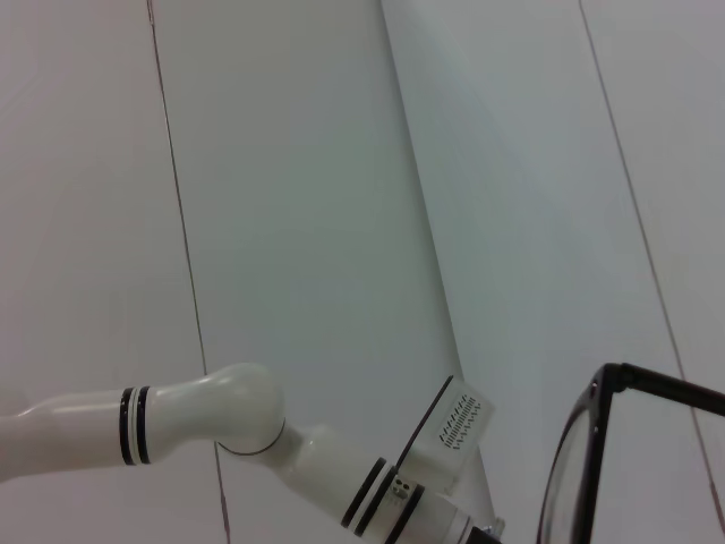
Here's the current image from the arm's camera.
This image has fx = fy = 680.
> Checking: how far is the point at (462, 271) from my camera right now? I need it in millimetres.
Roughly 1047 millimetres.
> Can you tell how far the point at (479, 30) is from the camera? I need it in millimetres.
Roughly 955 millimetres.
> Which is closer to where the photo was taken from, the point at (691, 473) or the point at (22, 247)?
The point at (691, 473).
> Is the point at (694, 417) located more distant from the camera compared to the point at (440, 100)? Reply YES or NO.
NO.
> Tell me the distance between the camera and the point at (484, 117). I need it in millimetres.
Roughly 963 millimetres.
